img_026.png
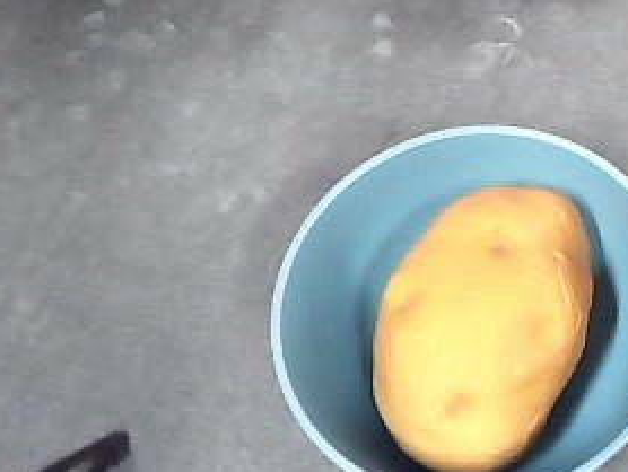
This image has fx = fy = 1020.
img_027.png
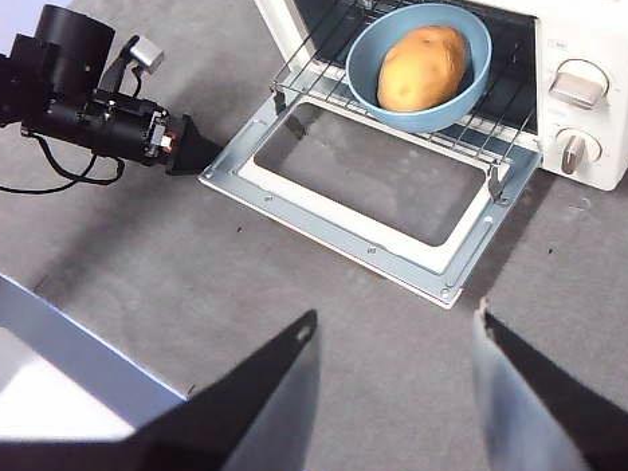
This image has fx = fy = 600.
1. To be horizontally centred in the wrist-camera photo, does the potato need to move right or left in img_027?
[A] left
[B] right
A
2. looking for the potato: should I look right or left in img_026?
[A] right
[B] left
A
